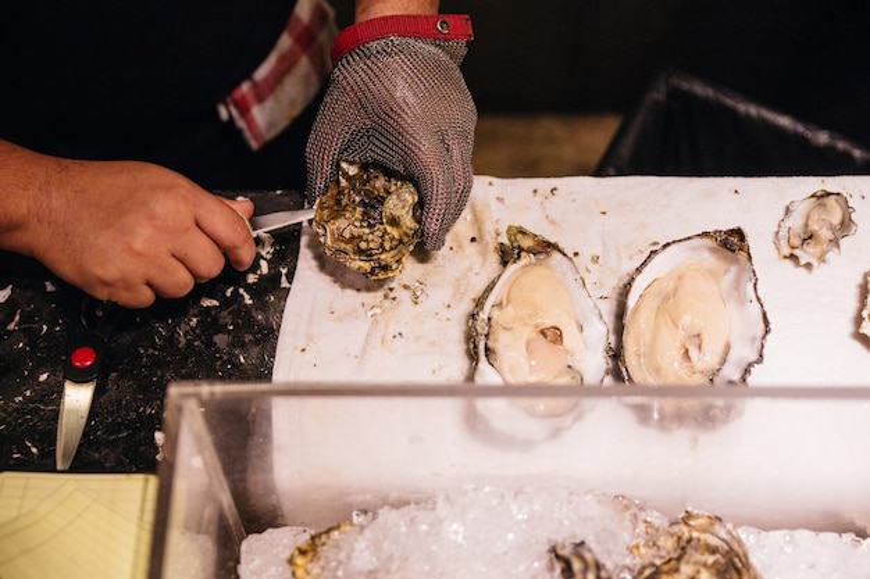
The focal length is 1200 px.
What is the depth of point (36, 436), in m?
0.794
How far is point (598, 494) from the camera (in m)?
0.685
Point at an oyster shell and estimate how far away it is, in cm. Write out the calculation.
Pixel: (538, 320)
Edges: (517, 225), (549, 383)
Apparent span = sqrt((549 - 517)**2 + (383 - 225)**2) = 161 px
True span ~ 10.5 cm
Depth = focal length * true span / apparent span = 1200 * 10.5 / 161 = 78.3 cm
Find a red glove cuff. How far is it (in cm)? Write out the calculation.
Pixel: (403, 29)
Edges: (335, 39), (470, 21)
Apparent span = sqrt((470 - 335)**2 + (39 - 21)**2) = 136 px
True span ~ 9.4 cm
Depth = focal length * true span / apparent span = 1200 * 9.4 / 136 = 82.9 cm
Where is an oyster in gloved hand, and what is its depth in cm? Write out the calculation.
Pixel: (368, 220)
Edges: (350, 163), (388, 277)
Apparent span = sqrt((388 - 350)**2 + (277 - 163)**2) = 120 px
True span ~ 8.0 cm
Depth = focal length * true span / apparent span = 1200 * 8.0 / 120 = 80.0 cm
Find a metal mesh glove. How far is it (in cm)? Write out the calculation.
Pixel: (400, 114)
Edges: (392, 17), (428, 247)
Apparent span = sqrt((428 - 392)**2 + (247 - 17)**2) = 233 px
True span ~ 15.8 cm
Depth = focal length * true span / apparent span = 1200 * 15.8 / 233 = 81.4 cm
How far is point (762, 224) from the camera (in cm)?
87.1
